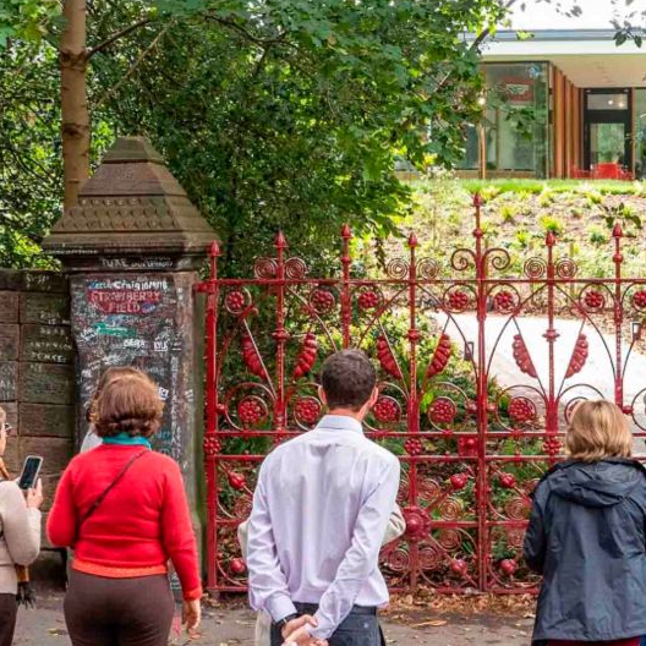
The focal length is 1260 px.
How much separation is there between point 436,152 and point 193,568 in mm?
4360

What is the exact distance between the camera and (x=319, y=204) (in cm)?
988

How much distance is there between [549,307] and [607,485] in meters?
2.92

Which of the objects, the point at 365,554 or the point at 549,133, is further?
the point at 549,133

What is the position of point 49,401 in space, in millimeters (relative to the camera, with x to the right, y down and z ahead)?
(-1680, 485, 7762)

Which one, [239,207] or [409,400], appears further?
[239,207]

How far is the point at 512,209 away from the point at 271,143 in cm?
1443

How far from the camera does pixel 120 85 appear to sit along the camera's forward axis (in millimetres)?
9766

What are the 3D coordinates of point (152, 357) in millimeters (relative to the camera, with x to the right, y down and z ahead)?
(-1006, 206, 7434)

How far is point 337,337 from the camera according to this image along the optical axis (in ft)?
42.4

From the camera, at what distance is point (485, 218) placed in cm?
2368

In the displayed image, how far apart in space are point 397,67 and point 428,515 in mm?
2778

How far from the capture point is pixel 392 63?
312 inches

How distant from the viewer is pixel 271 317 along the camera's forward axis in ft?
33.3

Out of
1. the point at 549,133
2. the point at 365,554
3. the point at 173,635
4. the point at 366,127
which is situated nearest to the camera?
the point at 365,554

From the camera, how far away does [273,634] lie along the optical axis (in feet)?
13.2

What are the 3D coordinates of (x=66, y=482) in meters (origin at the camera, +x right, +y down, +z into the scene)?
(-0.92, 0.57, 4.52)

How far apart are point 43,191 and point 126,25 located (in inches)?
65.9

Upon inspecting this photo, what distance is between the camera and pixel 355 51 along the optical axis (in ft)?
26.7

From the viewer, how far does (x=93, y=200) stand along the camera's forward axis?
24.8 feet

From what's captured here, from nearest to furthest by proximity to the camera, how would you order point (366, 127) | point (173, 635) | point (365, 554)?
point (365, 554) → point (173, 635) → point (366, 127)

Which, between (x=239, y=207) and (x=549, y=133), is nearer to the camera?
(x=239, y=207)

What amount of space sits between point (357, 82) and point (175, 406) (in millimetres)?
2839
